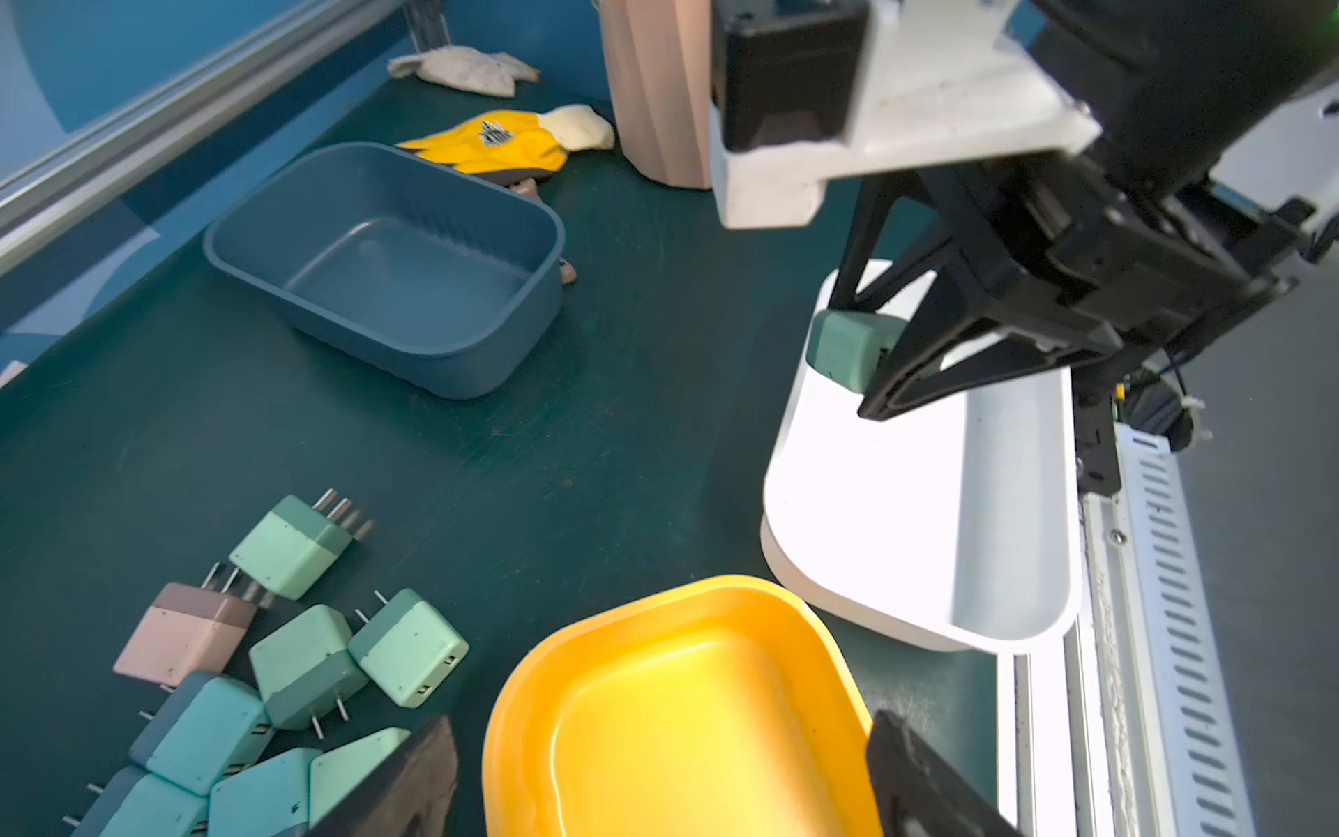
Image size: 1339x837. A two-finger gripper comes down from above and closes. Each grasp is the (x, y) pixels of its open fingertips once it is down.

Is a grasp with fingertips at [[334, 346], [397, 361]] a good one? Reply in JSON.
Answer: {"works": false, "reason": "too_narrow"}

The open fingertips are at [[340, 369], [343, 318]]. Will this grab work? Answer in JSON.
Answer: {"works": false, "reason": "off_balance"}

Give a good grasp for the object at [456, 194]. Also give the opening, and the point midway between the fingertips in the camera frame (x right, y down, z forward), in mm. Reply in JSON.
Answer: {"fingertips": [[317, 367], [365, 320]], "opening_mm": 45, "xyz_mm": [-225, -68, 329]}

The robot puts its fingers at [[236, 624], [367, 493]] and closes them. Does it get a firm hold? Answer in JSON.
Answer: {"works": false, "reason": "blocked"}

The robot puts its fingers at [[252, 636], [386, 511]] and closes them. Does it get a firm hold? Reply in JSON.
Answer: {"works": false, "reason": "blocked"}

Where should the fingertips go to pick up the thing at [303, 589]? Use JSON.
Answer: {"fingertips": [[250, 522], [359, 589]]}

